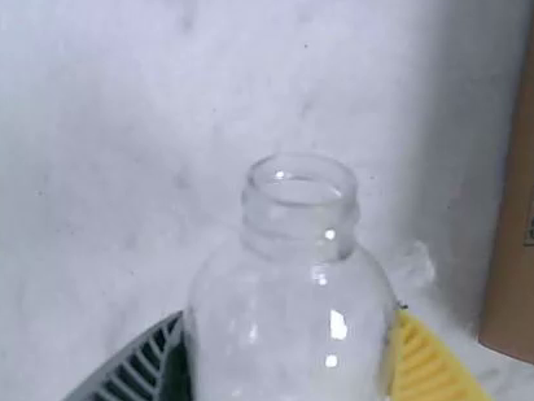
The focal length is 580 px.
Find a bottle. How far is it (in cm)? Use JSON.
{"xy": [310, 347], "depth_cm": 11.3}
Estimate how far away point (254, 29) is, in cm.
19.6
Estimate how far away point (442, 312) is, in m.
0.192
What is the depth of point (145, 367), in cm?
11.2
